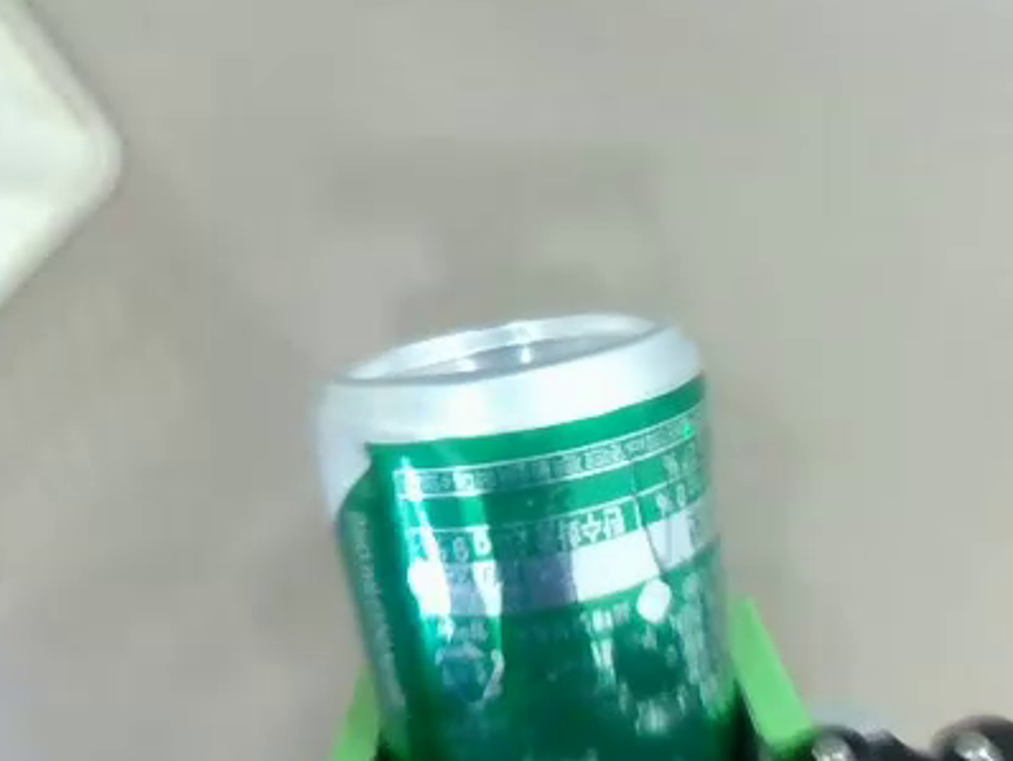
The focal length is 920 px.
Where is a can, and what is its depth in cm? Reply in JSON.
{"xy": [517, 474], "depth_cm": 10.3}
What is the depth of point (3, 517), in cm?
22.0
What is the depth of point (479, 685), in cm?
10.5
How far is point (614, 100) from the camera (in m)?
0.236
